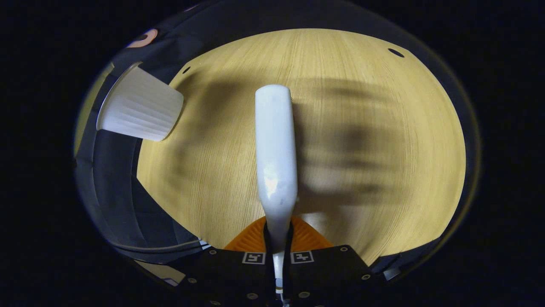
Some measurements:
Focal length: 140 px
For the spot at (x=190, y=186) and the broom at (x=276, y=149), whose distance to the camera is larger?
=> spot at (x=190, y=186)
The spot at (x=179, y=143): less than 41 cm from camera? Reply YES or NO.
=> YES
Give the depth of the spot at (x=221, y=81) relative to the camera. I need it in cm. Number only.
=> 22.7
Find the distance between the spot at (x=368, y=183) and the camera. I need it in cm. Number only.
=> 13.0
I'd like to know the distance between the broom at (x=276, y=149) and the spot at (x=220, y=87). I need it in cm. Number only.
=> 22.1
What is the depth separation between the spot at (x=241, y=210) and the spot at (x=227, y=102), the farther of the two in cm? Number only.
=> 3.8
